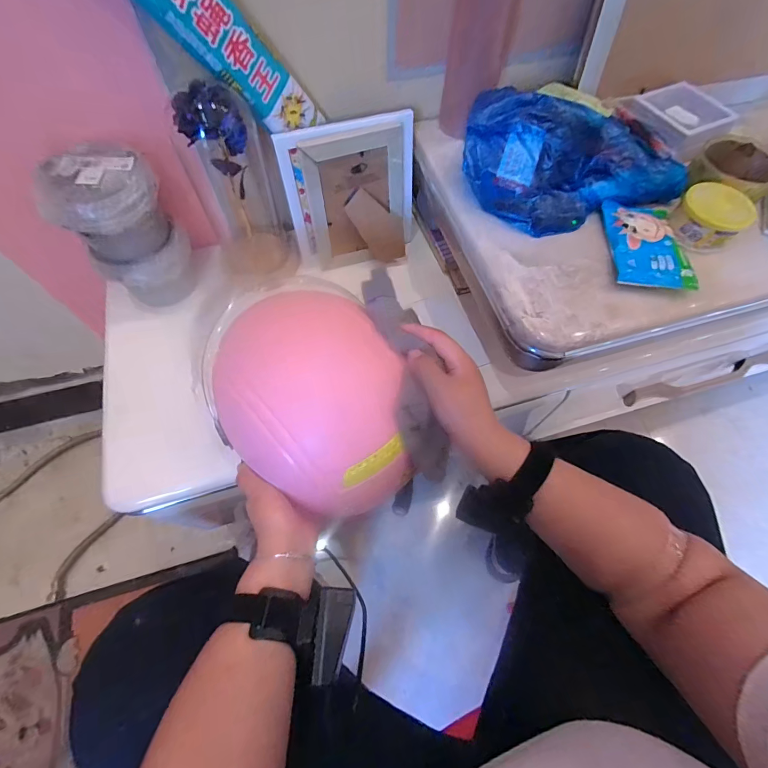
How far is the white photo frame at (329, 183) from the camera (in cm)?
49.1
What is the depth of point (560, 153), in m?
0.349
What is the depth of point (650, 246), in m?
0.384
